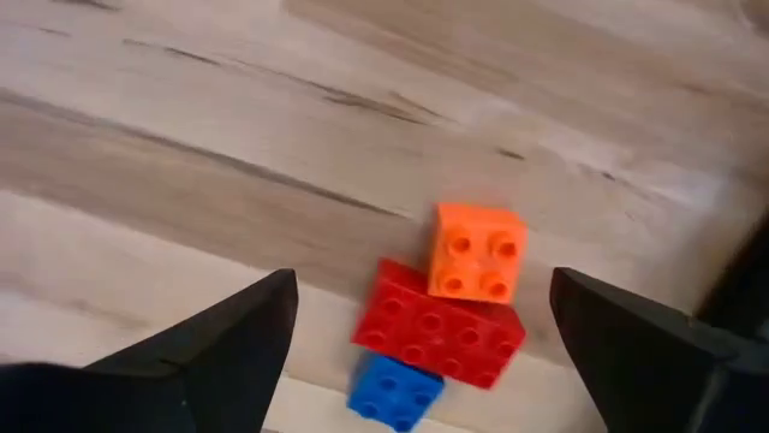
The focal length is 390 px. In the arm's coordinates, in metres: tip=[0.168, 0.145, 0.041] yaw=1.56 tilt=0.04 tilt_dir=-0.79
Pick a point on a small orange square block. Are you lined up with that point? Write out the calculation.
Small orange square block: at (478, 248)
Spot straight below the gripper: (421, 210)
Offset right in the image ≈ 0.020 m
Offset up in the image ≈ -0.007 m
Image right, in the arm's axes = (cos(yaw), sin(yaw)) = (cos(1.56), sin(1.56)) = (0.011, 1.000)
Image up, in the arm's axes = (-sin(yaw), cos(yaw)) = (-1.000, 0.011)
Move = offset right * image right + offset up * image up = 0.020 * (0.011, 1.000) + (-0.007) * (-1.000, 0.011) = (0.007, 0.020) m
Target = tip + move = (0.168, 0.145) + (0.007, 0.020) = (0.175, 0.165) m
Length of the move = sqrt(0.007^2 + 0.020^2) = 0.021 m
Lined up (within 0.02 m)? 0.021 >= 0.02, so no
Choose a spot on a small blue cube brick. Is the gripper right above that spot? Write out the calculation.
Small blue cube brick: at (397, 390)
Spot straight below the gripper: (421, 210)
Offset right in the image ≈ -0.009 m
Offset up in the image ≈ -0.073 m
Image right, in the arm's axes = (cos(yaw), sin(yaw)) = (cos(1.56), sin(1.56)) = (0.011, 1.000)
Image up, in the arm's axes = (-sin(yaw), cos(yaw)) = (-1.000, 0.011)
Move = offset right * image right + offset up * image up = -0.009 * (0.011, 1.000) + (-0.073) * (-1.000, 0.011) = (0.073, -0.010) m
Target = tip + move = (0.168, 0.145) + (0.073, -0.010) = (0.241, 0.135) m
Length of the move = sqrt(0.073^2 + (-0.010)^2) = 0.074 m
Lined up (within 0.02 m)? 0.074 >= 0.02, so no
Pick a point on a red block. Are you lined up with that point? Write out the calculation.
Red block: at (454, 337)
Spot straight below the gripper: (421, 210)
Offset right in the image ≈ 0.012 m
Offset up in the image ≈ -0.044 m
Image right, in the arm's axes = (cos(yaw), sin(yaw)) = (cos(1.56), sin(1.56)) = (0.011, 1.000)
Image up, in the arm's axes = (-sin(yaw), cos(yaw)) = (-1.000, 0.011)
Move = offset right * image right + offset up * image up = 0.012 * (0.011, 1.000) + (-0.044) * (-1.000, 0.011) = (0.044, 0.012) m
Target = tip + move = (0.168, 0.145) + (0.044, 0.012) = (0.212, 0.157) m
Length of the move = sqrt(0.044^2 + 0.012^2) = 0.046 m
Lined up (within 0.02 m)? 0.046 >= 0.02, so no
